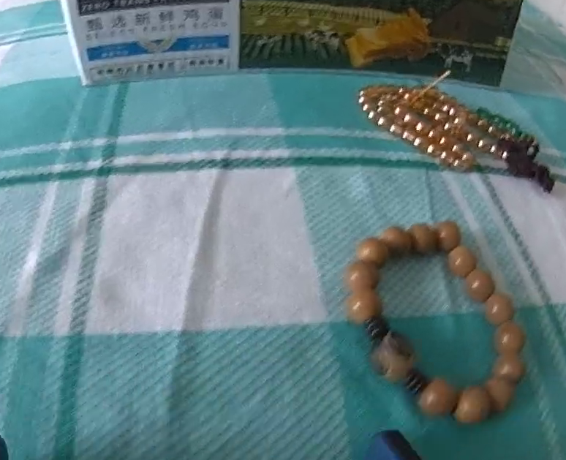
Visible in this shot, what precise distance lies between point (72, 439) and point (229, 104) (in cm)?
17.1

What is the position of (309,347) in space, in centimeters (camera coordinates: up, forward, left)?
(-3.5, 13.3, -0.9)

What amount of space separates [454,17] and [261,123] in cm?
14.6

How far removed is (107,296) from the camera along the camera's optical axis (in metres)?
0.14

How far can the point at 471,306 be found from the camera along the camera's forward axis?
153 millimetres

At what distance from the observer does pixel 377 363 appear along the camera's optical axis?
131 millimetres

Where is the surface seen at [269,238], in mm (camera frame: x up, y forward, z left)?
(-3, 162, 5)

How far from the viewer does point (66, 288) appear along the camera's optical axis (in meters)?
0.14

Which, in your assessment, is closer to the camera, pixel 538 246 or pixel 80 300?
pixel 80 300

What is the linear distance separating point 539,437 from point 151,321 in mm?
133

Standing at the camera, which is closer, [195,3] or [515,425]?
[515,425]

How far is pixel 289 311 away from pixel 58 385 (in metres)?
0.07

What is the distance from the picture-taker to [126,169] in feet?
0.59

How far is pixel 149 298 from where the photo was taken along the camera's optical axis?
5.41 inches

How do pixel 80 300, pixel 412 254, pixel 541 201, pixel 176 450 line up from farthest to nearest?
1. pixel 541 201
2. pixel 412 254
3. pixel 80 300
4. pixel 176 450

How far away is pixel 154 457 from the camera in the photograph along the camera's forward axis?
0.10 meters

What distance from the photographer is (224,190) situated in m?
0.18

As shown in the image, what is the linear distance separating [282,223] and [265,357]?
56 mm

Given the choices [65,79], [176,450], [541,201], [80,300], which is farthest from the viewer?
[65,79]

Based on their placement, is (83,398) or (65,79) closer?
(83,398)

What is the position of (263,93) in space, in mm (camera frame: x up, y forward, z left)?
(72, 232, 8)

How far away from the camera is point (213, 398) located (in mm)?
117

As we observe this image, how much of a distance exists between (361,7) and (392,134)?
0.252ft
